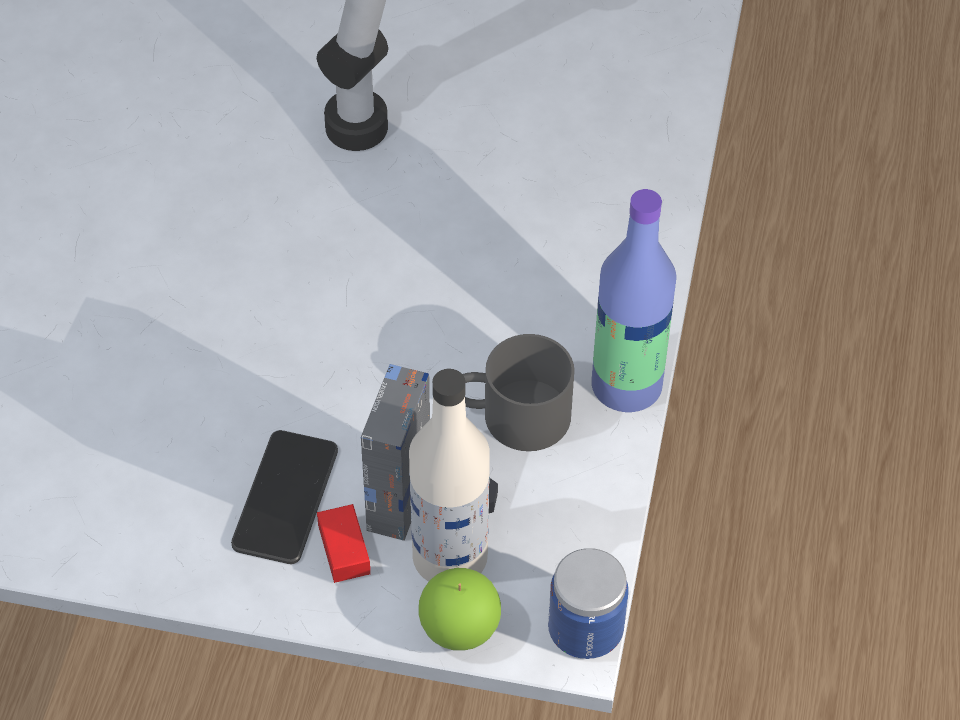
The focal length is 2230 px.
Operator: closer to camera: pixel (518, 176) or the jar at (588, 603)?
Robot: jar at (588, 603)
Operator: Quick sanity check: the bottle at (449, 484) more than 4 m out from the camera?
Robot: no
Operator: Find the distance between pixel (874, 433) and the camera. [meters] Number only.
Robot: 3.37
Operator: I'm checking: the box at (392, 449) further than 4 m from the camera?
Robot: no
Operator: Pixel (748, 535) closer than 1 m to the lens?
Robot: no
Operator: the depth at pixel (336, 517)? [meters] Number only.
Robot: 2.24
